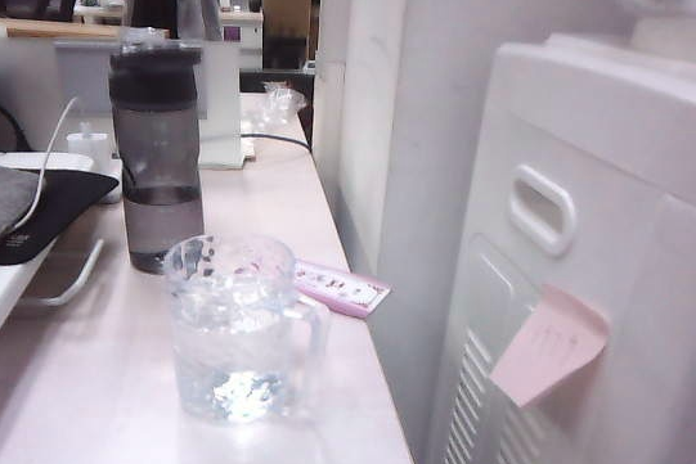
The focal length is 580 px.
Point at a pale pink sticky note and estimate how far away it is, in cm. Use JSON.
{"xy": [562, 337], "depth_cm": 35.4}
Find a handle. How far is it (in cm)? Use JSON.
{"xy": [543, 210], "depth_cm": 38.6}
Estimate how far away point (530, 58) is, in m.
0.394
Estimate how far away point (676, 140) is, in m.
0.265
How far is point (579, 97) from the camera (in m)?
0.338
